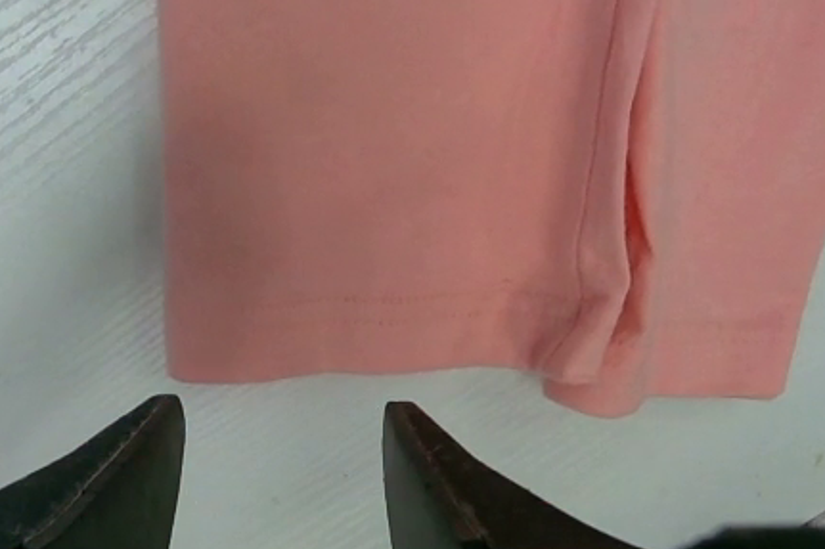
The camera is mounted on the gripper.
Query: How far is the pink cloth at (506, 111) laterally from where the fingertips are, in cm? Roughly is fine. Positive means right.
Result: +6
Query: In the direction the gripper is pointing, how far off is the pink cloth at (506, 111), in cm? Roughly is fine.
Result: 10
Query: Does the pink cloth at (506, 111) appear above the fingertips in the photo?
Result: yes
